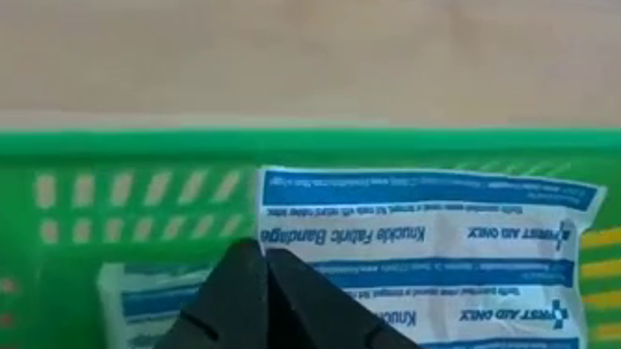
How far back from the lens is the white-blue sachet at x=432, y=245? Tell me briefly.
Approximately 123 millimeters.
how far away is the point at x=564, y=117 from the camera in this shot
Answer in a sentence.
The depth is 215 millimeters.
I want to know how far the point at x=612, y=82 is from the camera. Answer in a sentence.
That's 228 millimeters.
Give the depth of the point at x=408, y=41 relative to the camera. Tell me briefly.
Around 200 millimeters.
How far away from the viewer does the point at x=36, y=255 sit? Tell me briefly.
Somewhere near 131 millimeters.
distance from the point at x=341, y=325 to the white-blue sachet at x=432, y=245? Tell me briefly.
Best guess: 51 millimeters.
